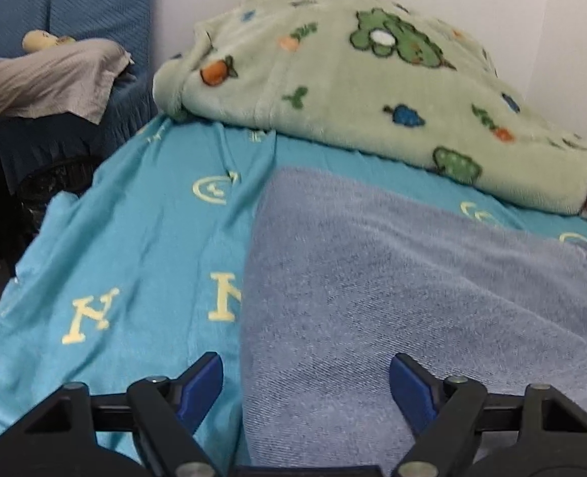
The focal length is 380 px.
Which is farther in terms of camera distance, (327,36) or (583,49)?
(583,49)

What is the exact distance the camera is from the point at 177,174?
0.419 meters

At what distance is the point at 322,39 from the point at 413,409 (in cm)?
58.3

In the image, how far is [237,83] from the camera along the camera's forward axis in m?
0.532

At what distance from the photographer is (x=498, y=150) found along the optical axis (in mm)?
482

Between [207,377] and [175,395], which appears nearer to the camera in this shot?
[175,395]

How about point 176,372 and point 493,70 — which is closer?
point 176,372

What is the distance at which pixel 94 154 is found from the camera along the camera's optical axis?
0.772 metres

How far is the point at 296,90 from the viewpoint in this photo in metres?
0.517

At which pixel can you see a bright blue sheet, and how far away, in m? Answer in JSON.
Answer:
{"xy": [136, 250], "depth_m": 0.291}

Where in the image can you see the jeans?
(400, 306)

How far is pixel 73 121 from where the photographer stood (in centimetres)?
70.0

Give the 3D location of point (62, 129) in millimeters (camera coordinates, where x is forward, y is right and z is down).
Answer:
(704, -515, -255)

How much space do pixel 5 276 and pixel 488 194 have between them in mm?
1107

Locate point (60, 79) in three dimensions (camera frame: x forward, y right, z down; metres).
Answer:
(0.621, -0.479, -0.337)

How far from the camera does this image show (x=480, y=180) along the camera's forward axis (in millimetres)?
464

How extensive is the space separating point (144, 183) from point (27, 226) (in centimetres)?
43.3

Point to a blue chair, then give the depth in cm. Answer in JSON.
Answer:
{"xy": [95, 1], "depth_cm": 82.8}

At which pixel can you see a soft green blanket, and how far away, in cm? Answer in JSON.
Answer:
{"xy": [375, 93], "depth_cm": 51.6}

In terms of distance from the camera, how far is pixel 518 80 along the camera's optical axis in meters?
1.032

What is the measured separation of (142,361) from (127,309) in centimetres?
4.6
